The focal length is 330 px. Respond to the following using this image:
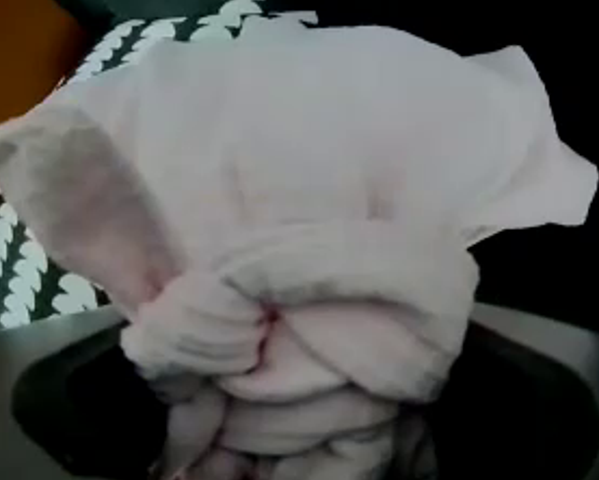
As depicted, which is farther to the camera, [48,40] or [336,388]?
[48,40]

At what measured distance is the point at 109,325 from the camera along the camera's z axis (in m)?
0.08

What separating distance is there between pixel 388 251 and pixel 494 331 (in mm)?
38

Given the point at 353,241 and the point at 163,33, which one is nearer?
the point at 353,241

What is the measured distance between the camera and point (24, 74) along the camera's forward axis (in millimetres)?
272

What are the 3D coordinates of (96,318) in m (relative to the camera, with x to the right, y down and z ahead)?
(-0.055, 0.025, 0.086)

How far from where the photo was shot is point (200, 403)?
0.09 meters

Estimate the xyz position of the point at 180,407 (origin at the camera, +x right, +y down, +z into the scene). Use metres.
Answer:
(-0.031, 0.047, 0.088)

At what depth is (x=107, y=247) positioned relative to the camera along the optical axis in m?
0.07

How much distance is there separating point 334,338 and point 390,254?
22 mm

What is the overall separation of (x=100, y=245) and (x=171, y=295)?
0.02 m

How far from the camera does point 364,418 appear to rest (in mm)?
84

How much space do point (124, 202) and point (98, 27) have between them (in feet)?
1.24

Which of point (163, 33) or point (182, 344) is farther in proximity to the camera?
point (163, 33)

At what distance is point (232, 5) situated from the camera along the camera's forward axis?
0.748ft

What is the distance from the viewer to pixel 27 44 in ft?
0.83

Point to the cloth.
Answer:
[305,215]

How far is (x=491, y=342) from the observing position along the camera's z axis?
0.07m
